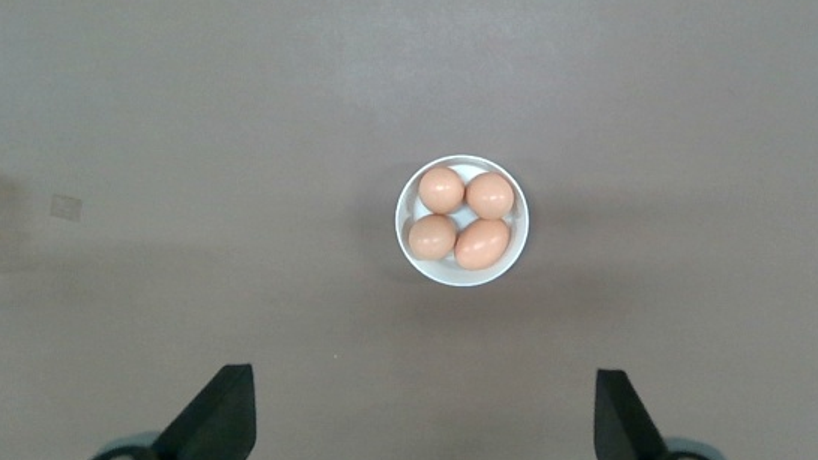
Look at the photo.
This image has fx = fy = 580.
- the egg at (483,241) distance from lens: 0.512 m
- the egg at (483,241) breadth: 0.045 m
- measured depth of the bowl: 0.527 m
- width (the bowl): 0.120 m
- Euclidean the bowl at (445,271)–the egg at (483,241): 0.047 m
